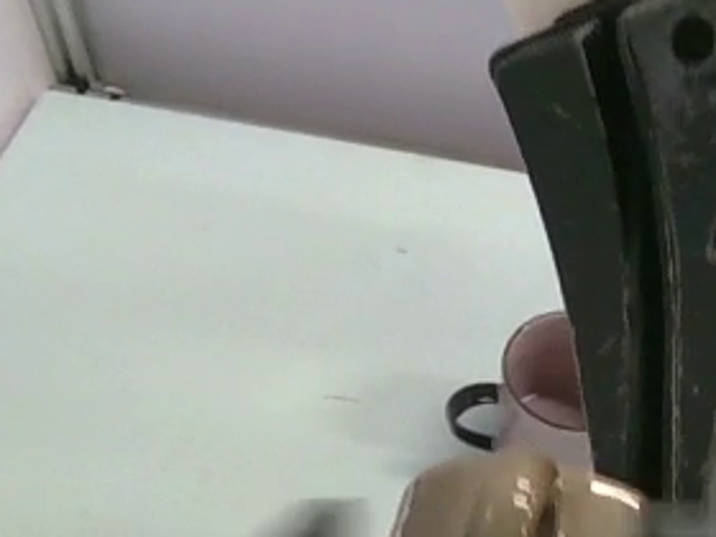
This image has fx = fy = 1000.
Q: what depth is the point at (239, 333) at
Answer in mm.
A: 720 mm
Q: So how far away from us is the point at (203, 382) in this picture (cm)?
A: 69.4 cm
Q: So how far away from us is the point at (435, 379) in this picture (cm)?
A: 68.8 cm
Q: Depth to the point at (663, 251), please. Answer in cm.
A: 16.7 cm
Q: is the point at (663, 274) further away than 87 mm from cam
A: Yes
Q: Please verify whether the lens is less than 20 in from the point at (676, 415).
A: Yes
